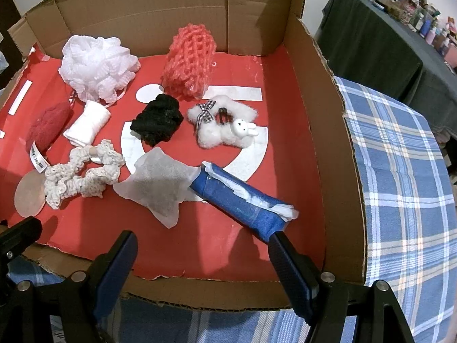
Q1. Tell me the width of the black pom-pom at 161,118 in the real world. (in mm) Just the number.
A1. 45

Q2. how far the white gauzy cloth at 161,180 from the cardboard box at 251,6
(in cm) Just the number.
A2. 21

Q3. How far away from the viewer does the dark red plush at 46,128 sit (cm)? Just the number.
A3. 18

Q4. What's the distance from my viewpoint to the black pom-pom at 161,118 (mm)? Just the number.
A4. 164

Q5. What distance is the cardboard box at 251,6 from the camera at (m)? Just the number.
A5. 0.16

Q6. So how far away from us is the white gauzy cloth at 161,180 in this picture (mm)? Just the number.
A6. 160

